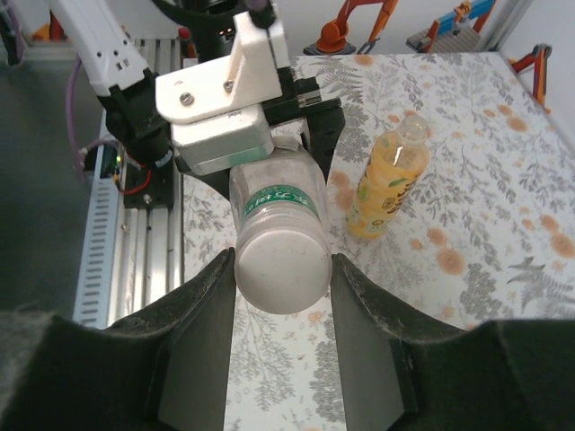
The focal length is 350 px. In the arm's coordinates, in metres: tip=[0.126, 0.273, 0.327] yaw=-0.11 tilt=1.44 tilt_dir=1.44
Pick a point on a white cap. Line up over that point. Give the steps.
White cap: pixel (284, 255)
Going straight down, the gripper lands at: (285, 259)
Gap right in the image ≈ -0.002 m
Gap up in the image ≈ -0.004 m
Image right, in the arm's axes = (cos(yaw), sin(yaw)) = (cos(-0.11), sin(-0.11)) = (0.994, -0.110)
Image up, in the arm's axes = (-sin(yaw), cos(yaw)) = (0.110, 0.994)
Move = gap right × image right + gap up × image up = -0.002 × (0.994, -0.110) + (-0.004) × (0.110, 0.994) = (-0.002, -0.004) m
Goal = tip + move = (0.126, 0.273) + (-0.002, -0.004) = (0.124, 0.269) m
Distance to move = √((-0.002)² + (-0.004)²) = 0.004 m
Lined up before moving (within 0.02 m)? 0.004 < 0.02, so yes
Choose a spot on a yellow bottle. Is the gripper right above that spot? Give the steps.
Yellow bottle: pixel (400, 154)
Going straight down, the gripper lands at: (285, 259)
Gap right in the image ≈ 0.132 m
Gap up in the image ≈ 0.188 m
Image right, in the arm's axes = (cos(yaw), sin(yaw)) = (cos(-0.11), sin(-0.11)) = (0.994, -0.110)
Image up, in the arm's axes = (-sin(yaw), cos(yaw)) = (0.110, 0.994)
Move = gap right × image right + gap up × image up = 0.132 × (0.994, -0.110) + 0.188 × (0.110, 0.994) = (0.152, 0.172) m
Goal = tip + move = (0.126, 0.273) + (0.152, 0.172) = (0.278, 0.445) m
Distance to move = √(0.152² + 0.172²) = 0.230 m
Lined up (within 0.02 m)? 0.230 ≥ 0.02, so no
